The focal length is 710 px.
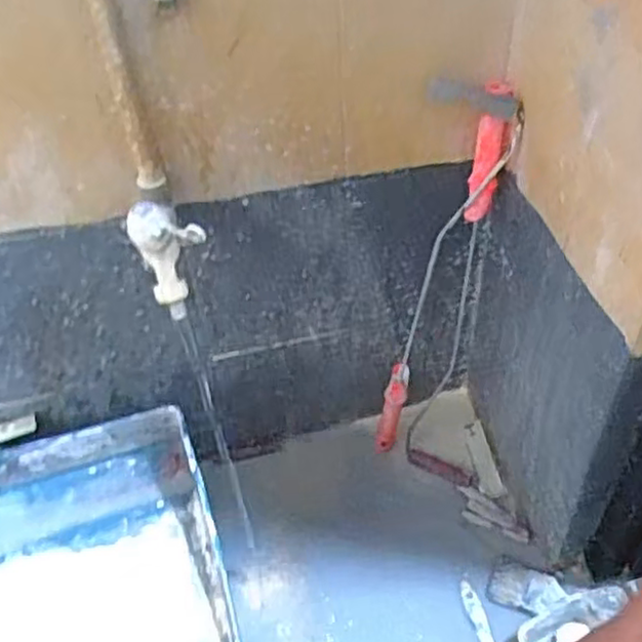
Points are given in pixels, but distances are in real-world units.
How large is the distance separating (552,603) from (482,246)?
51.3 cm

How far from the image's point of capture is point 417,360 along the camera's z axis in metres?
1.153

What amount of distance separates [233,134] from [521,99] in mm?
320

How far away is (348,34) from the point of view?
77.6 cm

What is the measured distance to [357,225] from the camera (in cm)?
92.6

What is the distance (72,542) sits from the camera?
86.4 cm

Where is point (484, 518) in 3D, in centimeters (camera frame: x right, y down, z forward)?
(25.5, 30.5, 106.5)

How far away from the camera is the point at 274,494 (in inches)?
44.89

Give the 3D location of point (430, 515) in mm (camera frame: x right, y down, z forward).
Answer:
(173, 302, 1086)

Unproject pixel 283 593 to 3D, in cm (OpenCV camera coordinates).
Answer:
(-4.8, 38.3, 101.2)

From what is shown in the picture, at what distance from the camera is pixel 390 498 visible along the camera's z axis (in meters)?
1.115

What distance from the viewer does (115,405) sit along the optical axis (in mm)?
1039

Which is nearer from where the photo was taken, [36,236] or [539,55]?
[539,55]

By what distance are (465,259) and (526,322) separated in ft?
0.566

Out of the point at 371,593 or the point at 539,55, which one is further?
the point at 371,593

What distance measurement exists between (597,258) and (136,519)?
23.95 inches

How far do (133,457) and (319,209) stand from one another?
0.386m

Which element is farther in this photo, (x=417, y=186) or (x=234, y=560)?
(x=234, y=560)

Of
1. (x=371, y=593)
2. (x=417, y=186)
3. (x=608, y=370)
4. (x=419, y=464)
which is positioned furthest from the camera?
(x=419, y=464)

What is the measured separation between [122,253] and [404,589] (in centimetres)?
59.2

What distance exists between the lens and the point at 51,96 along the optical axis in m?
0.741

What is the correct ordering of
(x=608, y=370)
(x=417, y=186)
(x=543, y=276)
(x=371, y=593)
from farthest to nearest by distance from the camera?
1. (x=371, y=593)
2. (x=417, y=186)
3. (x=543, y=276)
4. (x=608, y=370)

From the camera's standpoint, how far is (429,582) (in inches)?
39.73
